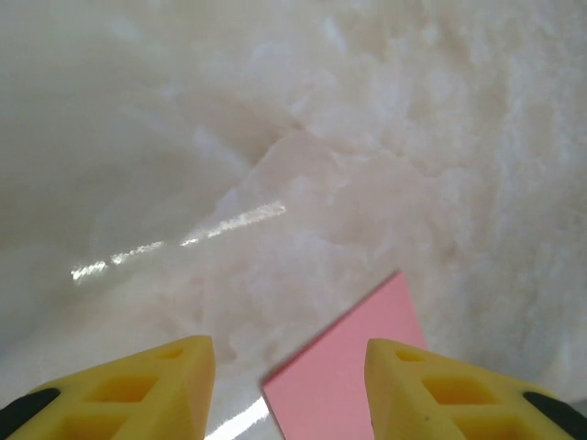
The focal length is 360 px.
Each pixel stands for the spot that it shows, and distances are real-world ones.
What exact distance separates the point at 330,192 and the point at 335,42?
0.071 metres

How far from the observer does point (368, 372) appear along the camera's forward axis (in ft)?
0.301

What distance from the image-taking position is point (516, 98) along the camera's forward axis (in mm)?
270

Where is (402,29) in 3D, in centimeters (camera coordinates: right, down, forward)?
(6.2, -10.5, 19.5)

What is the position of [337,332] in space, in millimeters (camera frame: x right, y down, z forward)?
(23, 50, 165)

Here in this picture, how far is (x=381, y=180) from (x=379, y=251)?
3.6 centimetres

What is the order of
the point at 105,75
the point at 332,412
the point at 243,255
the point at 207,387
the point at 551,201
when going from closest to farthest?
the point at 207,387 → the point at 105,75 → the point at 243,255 → the point at 332,412 → the point at 551,201

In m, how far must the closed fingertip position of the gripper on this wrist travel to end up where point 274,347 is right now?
0.055

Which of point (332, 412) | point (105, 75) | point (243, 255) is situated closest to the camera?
point (105, 75)

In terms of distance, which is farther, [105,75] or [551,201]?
[551,201]

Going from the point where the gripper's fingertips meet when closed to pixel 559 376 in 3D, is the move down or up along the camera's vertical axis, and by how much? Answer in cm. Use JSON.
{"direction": "down", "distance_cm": 9.5}

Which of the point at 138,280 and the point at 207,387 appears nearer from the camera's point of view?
the point at 207,387

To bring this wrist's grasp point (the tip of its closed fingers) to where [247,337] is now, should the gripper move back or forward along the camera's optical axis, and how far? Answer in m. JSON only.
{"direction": "forward", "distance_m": 0.045}

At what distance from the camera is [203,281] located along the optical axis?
12.9 cm

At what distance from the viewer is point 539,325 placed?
283 mm

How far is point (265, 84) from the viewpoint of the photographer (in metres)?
0.146

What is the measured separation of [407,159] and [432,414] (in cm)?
15.8

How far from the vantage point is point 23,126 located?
0.330 feet

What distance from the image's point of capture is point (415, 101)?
0.657ft

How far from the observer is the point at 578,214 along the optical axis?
0.335 m

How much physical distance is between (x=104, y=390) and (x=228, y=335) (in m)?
0.069

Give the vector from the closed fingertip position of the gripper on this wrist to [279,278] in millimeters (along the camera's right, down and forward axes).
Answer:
(-4, -12, 54)

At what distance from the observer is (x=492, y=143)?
24.7cm

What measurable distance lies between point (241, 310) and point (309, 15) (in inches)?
5.13

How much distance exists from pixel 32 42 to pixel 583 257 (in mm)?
436

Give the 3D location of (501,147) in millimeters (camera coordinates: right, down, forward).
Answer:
(152, -54, 255)

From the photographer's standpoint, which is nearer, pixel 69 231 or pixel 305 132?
pixel 69 231
